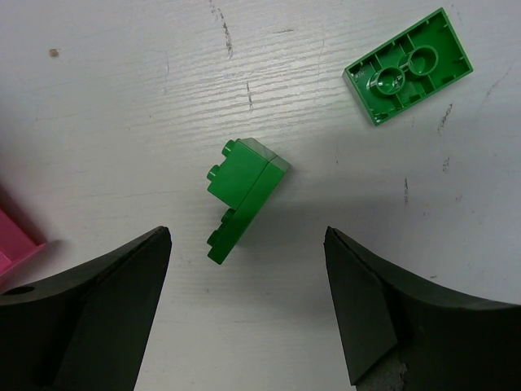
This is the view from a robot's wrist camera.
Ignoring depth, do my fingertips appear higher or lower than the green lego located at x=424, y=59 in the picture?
lower

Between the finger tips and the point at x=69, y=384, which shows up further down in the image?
the point at x=69, y=384

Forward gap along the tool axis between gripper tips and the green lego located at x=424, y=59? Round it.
7 centimetres

